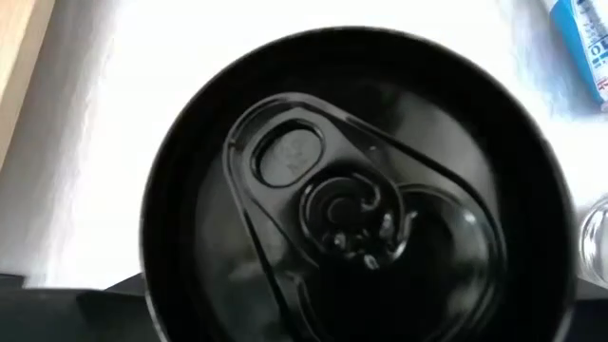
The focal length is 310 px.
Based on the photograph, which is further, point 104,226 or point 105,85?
point 105,85

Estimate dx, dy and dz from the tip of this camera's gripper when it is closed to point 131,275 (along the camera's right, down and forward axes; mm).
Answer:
(-122, 45, 86)

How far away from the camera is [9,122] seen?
18.7 cm

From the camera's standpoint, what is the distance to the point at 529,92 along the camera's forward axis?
0.202 meters

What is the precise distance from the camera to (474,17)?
21.9cm

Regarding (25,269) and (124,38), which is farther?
(124,38)

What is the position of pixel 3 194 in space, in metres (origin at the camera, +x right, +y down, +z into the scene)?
(-0.216, 0.014, 0.216)

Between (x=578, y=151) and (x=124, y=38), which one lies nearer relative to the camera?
(x=578, y=151)

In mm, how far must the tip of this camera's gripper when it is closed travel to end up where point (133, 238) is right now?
156

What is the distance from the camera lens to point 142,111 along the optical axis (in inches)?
8.81

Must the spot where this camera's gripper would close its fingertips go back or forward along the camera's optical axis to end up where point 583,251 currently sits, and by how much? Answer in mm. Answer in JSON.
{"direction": "forward", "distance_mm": 60}

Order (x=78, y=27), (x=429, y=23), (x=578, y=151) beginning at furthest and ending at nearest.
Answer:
1. (x=78, y=27)
2. (x=429, y=23)
3. (x=578, y=151)

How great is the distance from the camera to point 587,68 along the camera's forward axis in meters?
0.182

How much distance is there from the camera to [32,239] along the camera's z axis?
20.7cm

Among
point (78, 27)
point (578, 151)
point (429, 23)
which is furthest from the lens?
point (78, 27)

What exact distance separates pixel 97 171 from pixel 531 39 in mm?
317

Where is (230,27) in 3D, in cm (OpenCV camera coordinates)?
(-5.9, -11.3, 23.5)

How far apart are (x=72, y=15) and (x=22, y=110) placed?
3.43 inches

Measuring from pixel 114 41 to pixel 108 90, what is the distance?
4.4 centimetres

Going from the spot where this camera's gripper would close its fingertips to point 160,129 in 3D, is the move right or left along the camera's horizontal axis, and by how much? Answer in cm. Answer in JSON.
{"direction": "left", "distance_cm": 11.5}

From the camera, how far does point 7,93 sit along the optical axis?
0.185 meters

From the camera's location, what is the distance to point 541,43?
0.687 feet

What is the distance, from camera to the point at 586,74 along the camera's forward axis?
18.5 centimetres

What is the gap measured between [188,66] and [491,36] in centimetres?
22.0

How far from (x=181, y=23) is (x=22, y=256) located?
201 mm

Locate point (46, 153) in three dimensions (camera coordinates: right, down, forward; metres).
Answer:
(-0.190, -0.015, 0.222)

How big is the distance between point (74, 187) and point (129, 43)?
11.8cm
